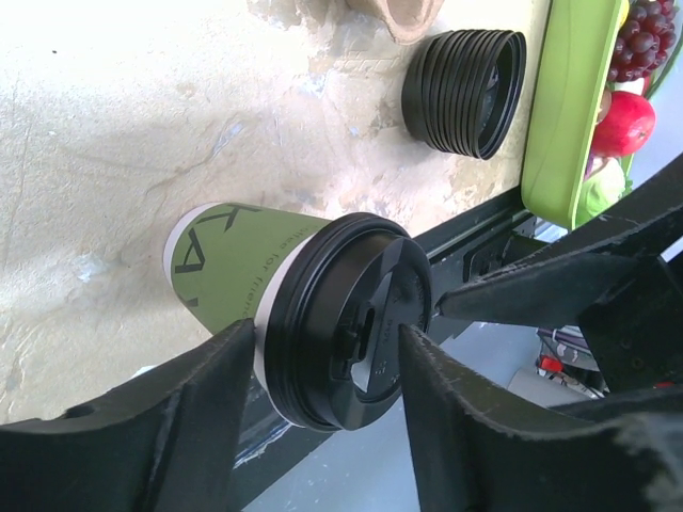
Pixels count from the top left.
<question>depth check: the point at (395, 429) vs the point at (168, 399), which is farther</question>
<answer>The point at (395, 429), it's more distant.</answer>
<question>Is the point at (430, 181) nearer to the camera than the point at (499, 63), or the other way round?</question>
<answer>The nearer one is the point at (499, 63).</answer>
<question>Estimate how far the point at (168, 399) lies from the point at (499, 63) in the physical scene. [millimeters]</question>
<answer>roughly 342 mm</answer>
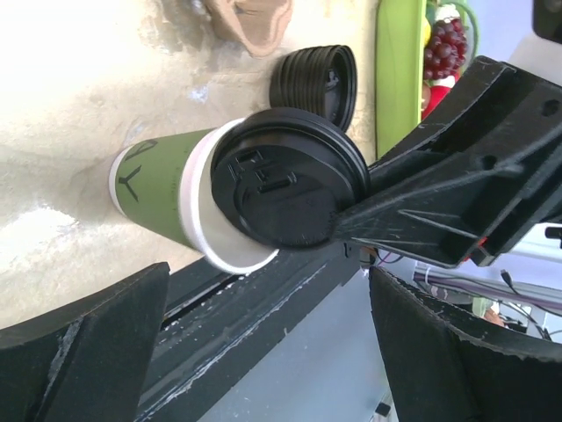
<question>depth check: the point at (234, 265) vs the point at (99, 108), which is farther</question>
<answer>The point at (99, 108), it's more distant.</answer>
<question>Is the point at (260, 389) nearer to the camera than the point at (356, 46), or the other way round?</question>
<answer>The nearer one is the point at (260, 389).</answer>
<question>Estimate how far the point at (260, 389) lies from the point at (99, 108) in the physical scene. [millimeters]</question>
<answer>roughly 338 mm</answer>
